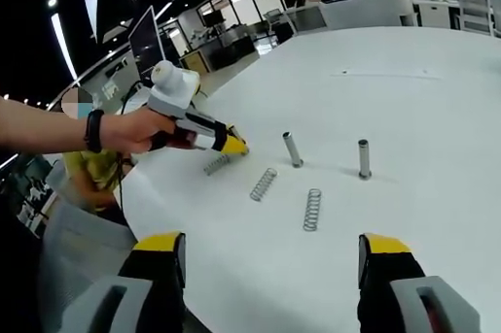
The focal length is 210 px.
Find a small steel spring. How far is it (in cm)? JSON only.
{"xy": [269, 175], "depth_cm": 31.3}
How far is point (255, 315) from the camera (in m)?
0.160
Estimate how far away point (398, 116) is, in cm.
30.0
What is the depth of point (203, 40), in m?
4.705
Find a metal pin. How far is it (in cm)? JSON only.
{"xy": [295, 157], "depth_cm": 29.5}
